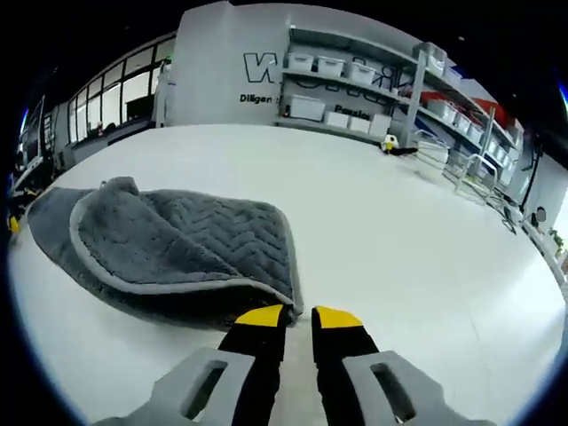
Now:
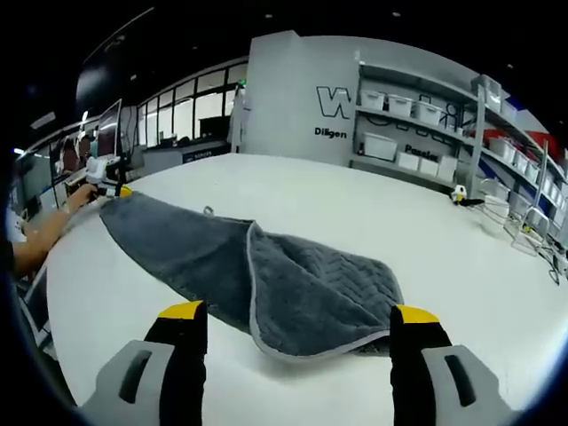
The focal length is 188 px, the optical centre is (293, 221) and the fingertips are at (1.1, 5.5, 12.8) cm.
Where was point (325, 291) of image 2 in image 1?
[173, 237]
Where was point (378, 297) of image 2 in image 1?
[252, 246]
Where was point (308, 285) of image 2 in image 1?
[155, 232]
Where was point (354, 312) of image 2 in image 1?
[208, 264]
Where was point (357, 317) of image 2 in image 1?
[210, 269]
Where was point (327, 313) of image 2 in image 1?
[168, 262]
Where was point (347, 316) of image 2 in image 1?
[197, 267]
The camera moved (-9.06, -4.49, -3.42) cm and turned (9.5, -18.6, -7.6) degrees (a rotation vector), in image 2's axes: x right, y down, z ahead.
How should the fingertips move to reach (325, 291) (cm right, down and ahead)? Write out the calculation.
In image 1: (173, 237)
Lens distortion: too large to triangulate
Estimated depth ≈ 18.9 cm
Right of the camera ≈ 3.4 cm
Down from the camera ≈ 7.5 cm
From the fingertips = (right, down, depth) - fingertips = (3.4, 7.5, 18.9) - (1.1, 5.5, 12.8) = (2.3, 2.0, 6.1) cm
Between the fingers? no
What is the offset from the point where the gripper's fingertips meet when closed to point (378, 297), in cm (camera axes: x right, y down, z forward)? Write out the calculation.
In image 1: (252, 246)
Lens distortion: too large to triangulate
Estimated depth ≈ 19.9 cm
Right of the camera ≈ 10.3 cm
Down from the camera ≈ 9.4 cm
From the fingertips = (right, down, depth) - fingertips = (10.3, 9.4, 19.9) - (1.1, 5.5, 12.8) = (9.2, 3.9, 7.1) cm
Between the fingers? no
